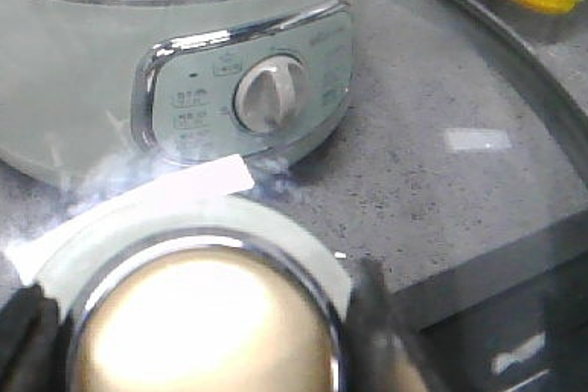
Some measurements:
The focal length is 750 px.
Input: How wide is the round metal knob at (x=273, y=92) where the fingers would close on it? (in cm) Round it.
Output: 4 centimeters.
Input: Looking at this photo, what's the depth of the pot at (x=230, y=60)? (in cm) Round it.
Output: 34 centimeters.
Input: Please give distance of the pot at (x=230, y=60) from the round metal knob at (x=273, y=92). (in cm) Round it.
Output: 3 centimeters.
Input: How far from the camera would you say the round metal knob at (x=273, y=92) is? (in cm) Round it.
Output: 36 centimeters.
